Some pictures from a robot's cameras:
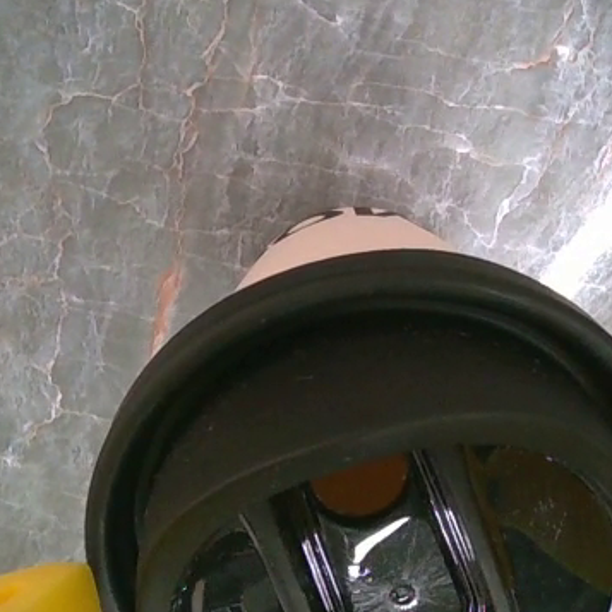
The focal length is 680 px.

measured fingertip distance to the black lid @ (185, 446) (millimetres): 33
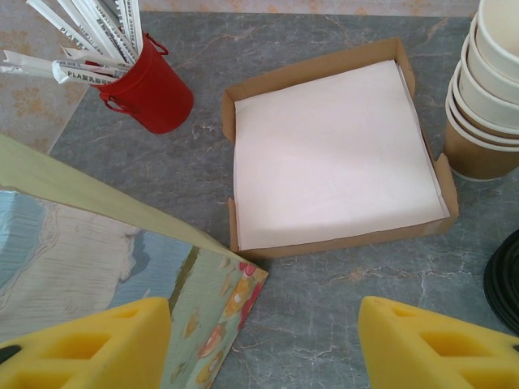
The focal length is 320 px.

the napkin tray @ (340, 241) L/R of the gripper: right
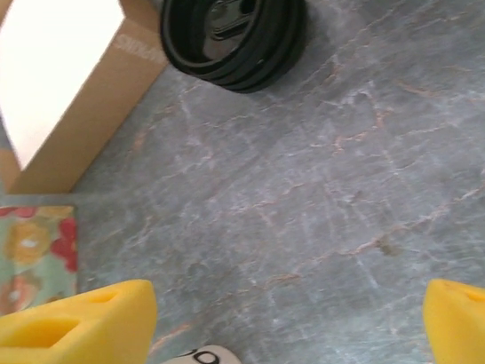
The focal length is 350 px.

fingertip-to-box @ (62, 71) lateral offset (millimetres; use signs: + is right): -218
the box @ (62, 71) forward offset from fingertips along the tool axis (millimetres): 269
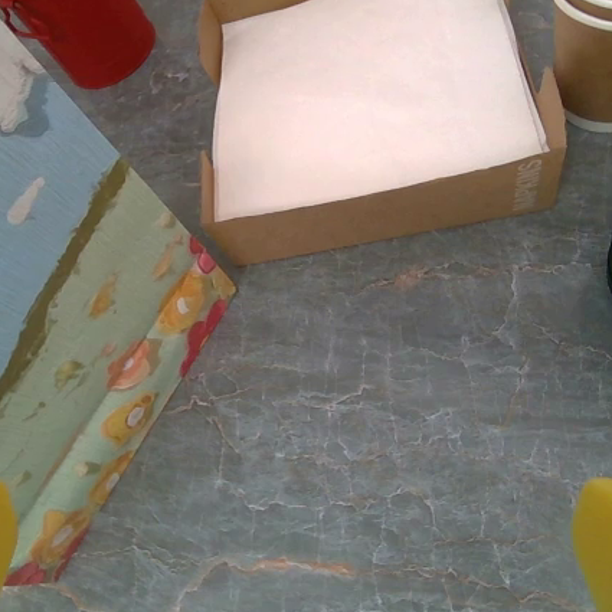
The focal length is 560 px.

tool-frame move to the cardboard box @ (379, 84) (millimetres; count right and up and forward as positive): (58, 34, 329)
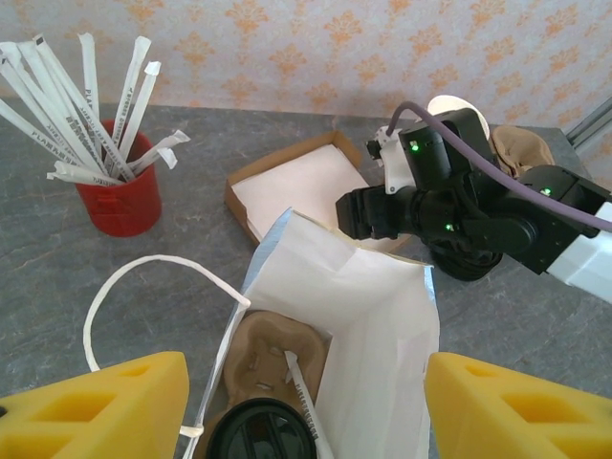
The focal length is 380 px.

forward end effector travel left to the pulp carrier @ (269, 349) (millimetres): 282
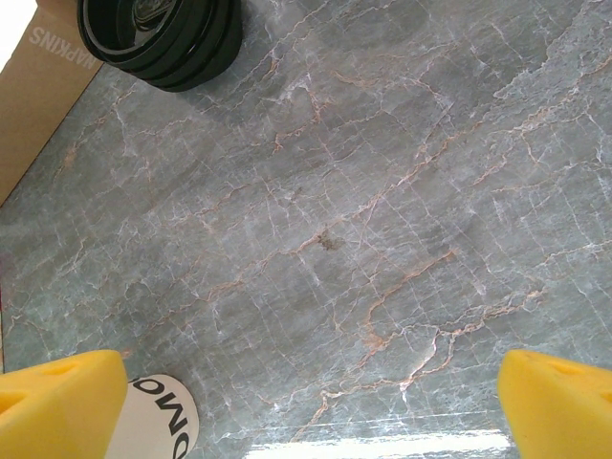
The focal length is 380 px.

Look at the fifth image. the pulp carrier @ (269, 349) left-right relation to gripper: left
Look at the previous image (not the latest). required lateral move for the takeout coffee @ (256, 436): left
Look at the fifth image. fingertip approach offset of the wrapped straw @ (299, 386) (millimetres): 241
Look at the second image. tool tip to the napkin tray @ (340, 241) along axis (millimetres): 176
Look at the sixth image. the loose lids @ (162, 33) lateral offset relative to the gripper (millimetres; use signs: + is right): -80
